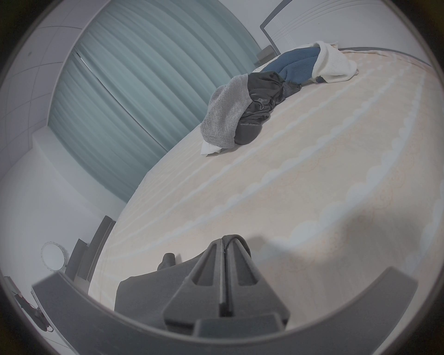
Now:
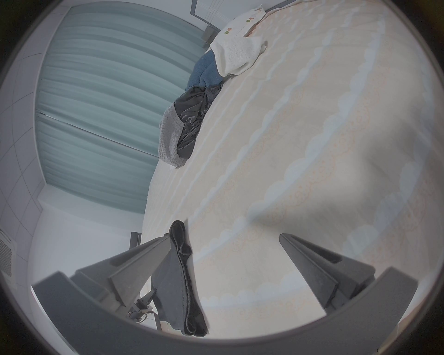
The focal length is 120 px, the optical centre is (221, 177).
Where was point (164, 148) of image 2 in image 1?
[218, 113]
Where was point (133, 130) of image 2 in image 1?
[154, 112]
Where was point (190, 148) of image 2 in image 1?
[254, 132]
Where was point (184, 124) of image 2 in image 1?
[251, 102]
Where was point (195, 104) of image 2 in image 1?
[270, 89]
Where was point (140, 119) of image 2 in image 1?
[167, 105]
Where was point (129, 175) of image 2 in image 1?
[129, 157]
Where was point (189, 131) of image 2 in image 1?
[257, 112]
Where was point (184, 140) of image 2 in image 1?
[250, 118]
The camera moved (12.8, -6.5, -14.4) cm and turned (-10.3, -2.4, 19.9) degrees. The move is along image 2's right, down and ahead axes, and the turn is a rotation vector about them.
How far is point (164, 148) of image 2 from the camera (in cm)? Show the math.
Match in image 1: (218, 113)
Lens distortion: too large to triangulate
Depth by eye: about 33.9 cm
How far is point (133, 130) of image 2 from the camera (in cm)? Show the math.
Match in image 1: (154, 112)
Lens distortion: too large to triangulate
Depth by eye: about 127.6 cm
